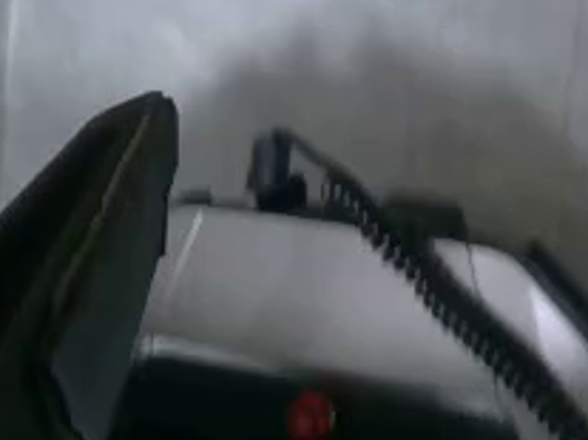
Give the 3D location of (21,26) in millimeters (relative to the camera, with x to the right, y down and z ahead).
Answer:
(-266, -196, 980)

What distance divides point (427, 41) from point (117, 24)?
0.316 meters

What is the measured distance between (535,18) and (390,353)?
0.344m

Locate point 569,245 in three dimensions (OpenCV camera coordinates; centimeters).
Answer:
(22.7, 2.1, 74.8)

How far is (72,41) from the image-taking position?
0.955 m

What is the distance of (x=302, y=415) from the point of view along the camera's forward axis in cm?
58.2

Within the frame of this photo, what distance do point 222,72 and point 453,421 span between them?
1.492 feet

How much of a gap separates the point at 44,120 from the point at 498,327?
604 millimetres

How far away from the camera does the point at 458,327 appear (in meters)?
0.526

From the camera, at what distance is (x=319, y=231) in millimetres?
569

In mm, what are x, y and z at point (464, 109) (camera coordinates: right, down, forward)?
(146, -95, 782)

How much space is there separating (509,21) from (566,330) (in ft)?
1.116

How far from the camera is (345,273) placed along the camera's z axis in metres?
0.563

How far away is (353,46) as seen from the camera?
0.823m

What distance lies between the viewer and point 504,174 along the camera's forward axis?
0.770 meters

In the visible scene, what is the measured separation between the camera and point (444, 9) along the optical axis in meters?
0.782

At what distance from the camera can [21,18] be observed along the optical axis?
0.979 meters

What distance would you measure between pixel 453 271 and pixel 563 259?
258 mm
